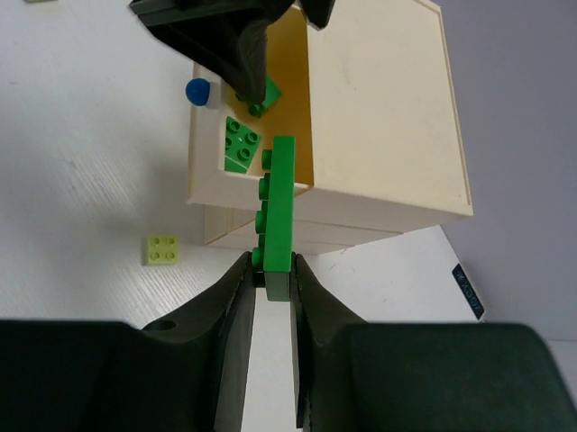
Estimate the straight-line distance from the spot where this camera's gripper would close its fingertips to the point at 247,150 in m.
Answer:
0.14

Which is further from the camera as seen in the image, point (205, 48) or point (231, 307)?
point (205, 48)

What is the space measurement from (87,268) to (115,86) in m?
0.22

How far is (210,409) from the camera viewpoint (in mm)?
66

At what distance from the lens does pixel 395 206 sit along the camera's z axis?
278 mm

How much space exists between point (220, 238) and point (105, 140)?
0.17 metres

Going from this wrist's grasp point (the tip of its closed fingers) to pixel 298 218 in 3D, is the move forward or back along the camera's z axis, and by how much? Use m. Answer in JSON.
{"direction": "forward", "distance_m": 0.154}

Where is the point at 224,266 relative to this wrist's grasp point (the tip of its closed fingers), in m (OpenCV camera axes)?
(-0.073, 0.040, 0.287)

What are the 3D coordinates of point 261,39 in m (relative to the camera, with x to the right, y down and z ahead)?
(-0.013, -0.088, 0.168)

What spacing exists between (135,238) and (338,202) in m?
0.25

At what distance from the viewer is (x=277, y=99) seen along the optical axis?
294 millimetres

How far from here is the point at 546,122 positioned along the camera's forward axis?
0.47 meters

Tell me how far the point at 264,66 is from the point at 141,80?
317mm

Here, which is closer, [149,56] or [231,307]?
[231,307]

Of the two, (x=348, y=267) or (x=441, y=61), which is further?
(x=348, y=267)

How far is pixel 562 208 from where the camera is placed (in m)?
0.51

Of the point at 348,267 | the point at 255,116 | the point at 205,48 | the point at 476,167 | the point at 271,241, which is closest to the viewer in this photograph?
the point at 271,241

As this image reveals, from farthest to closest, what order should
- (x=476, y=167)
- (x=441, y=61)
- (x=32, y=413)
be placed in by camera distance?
(x=476, y=167)
(x=441, y=61)
(x=32, y=413)

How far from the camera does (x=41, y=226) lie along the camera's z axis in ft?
1.15

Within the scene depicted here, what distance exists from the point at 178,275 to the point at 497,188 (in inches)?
19.66

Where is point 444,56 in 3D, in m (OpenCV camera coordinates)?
(0.155, -0.165, 0.349)

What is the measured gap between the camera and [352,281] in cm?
53.0

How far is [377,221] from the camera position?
32.2 cm

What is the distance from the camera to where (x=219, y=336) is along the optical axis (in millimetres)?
68

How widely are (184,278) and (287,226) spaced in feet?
1.02

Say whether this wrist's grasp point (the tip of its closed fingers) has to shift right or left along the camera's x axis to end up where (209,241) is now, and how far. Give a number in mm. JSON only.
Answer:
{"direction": "left", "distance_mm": 87}

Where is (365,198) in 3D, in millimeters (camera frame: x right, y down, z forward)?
(56, -17, 258)
